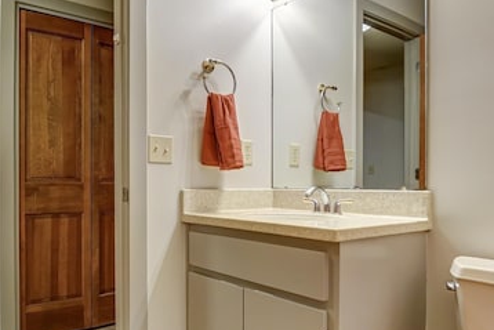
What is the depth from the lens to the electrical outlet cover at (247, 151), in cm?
198.1
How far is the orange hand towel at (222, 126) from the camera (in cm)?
176.9
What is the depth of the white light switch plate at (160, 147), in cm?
168.8
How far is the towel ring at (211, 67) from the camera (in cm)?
181.7
